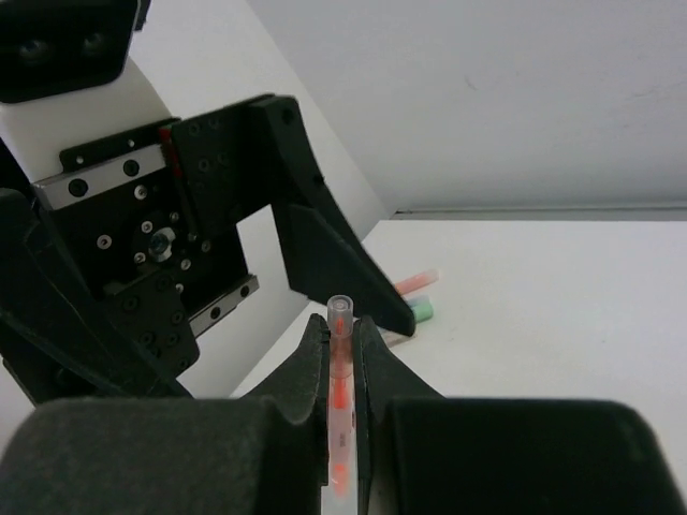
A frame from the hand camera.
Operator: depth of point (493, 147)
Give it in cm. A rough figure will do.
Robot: 68 cm
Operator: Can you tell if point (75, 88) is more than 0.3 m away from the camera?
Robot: No
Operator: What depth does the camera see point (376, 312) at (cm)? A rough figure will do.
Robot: 20 cm
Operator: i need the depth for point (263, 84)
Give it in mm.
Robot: 829 mm
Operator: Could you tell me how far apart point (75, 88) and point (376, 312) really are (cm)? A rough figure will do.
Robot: 15 cm
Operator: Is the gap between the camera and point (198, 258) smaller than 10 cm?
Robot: No
